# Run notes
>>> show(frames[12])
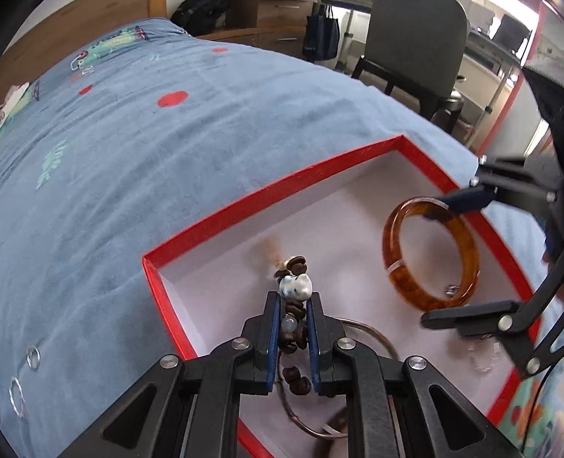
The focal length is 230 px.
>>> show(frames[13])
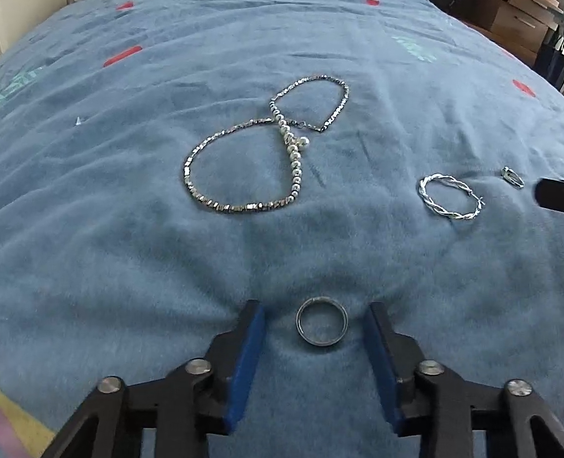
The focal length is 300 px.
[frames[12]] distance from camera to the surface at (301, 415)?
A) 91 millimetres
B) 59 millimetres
A) 91 millimetres
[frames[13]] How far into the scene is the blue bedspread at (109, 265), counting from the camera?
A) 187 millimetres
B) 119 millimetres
B) 119 millimetres
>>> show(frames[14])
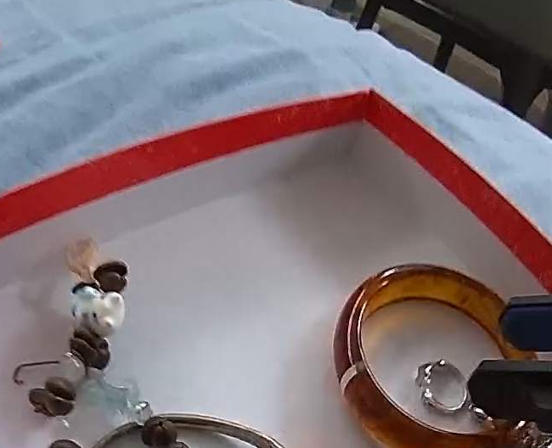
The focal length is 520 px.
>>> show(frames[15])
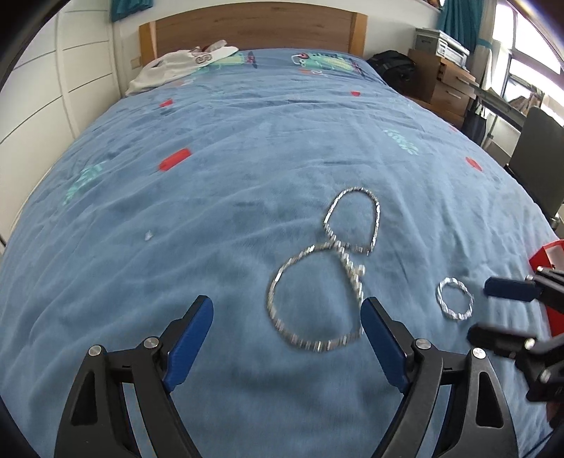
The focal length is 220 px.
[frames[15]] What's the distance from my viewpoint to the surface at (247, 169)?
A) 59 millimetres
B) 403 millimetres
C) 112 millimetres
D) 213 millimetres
D) 213 millimetres
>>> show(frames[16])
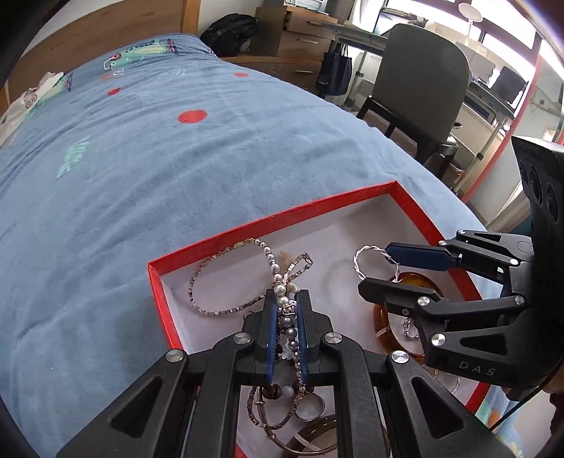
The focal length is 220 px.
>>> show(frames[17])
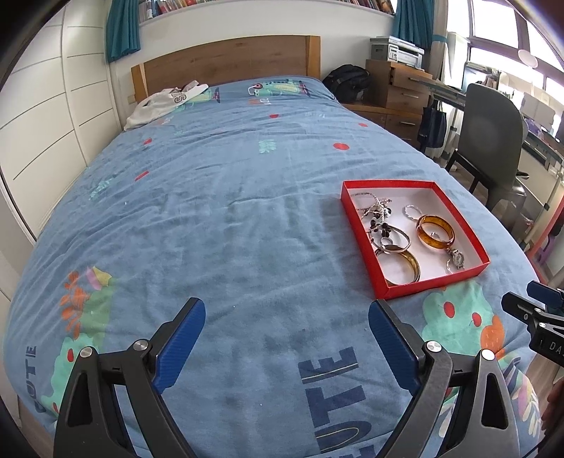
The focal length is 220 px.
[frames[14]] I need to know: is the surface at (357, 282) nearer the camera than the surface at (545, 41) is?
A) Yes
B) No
A) Yes
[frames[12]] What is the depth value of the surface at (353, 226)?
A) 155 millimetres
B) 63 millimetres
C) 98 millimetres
A) 155 millimetres
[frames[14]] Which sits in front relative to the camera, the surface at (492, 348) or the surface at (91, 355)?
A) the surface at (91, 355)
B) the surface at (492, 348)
A) the surface at (91, 355)
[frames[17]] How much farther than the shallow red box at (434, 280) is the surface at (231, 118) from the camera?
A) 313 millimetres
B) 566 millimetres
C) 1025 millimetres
B) 566 millimetres
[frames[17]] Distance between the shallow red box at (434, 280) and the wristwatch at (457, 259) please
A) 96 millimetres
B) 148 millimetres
A) 96 millimetres
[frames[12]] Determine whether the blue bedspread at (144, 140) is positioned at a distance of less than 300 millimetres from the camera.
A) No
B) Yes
B) Yes
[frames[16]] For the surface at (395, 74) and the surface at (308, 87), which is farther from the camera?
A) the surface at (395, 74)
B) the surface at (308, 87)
B) the surface at (308, 87)
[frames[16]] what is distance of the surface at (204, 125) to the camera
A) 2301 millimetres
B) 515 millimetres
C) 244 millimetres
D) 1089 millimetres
C) 244 millimetres
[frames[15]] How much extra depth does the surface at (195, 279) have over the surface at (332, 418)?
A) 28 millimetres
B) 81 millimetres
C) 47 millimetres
C) 47 millimetres
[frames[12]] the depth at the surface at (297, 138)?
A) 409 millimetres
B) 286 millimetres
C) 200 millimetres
C) 200 millimetres
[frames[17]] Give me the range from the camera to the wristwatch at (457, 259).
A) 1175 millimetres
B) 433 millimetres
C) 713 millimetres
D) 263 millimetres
D) 263 millimetres
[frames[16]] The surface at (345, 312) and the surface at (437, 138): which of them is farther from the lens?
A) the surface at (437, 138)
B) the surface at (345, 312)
A) the surface at (437, 138)
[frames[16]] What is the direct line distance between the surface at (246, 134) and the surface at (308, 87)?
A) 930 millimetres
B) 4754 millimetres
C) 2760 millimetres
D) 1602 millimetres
D) 1602 millimetres
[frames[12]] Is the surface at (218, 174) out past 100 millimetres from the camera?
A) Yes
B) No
A) Yes
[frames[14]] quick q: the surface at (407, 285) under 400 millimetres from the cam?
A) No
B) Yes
B) Yes
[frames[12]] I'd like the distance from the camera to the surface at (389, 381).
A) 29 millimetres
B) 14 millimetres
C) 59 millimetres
C) 59 millimetres
